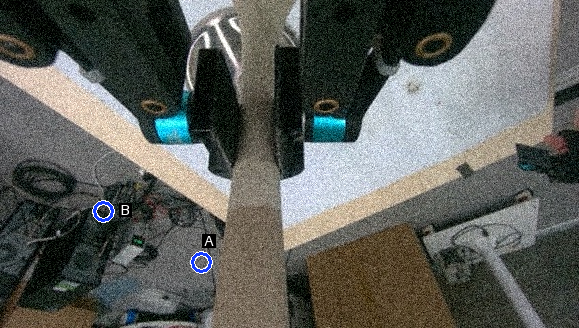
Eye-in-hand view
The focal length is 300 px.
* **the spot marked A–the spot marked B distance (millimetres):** 743
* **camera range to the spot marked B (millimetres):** 1498
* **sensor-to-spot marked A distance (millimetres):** 1993
